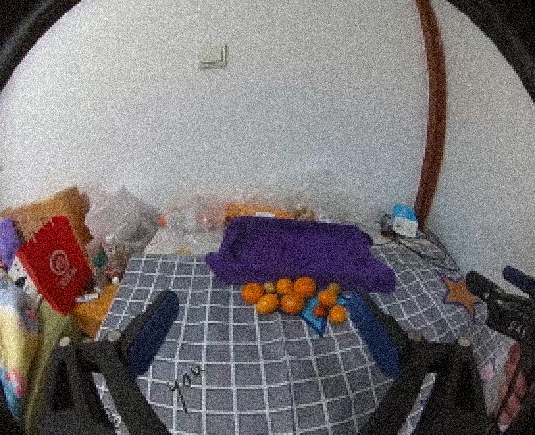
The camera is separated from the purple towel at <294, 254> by 48.2cm.
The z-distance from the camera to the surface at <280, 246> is 50.8cm.
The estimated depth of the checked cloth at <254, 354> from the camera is 25.6cm.
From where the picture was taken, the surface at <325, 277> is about 38.0cm away.
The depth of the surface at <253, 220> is 56.8cm.
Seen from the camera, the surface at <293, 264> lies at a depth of 45.0cm.
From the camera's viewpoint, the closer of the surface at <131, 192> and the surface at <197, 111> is the surface at <197, 111>.
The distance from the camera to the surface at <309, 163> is 64.7cm.
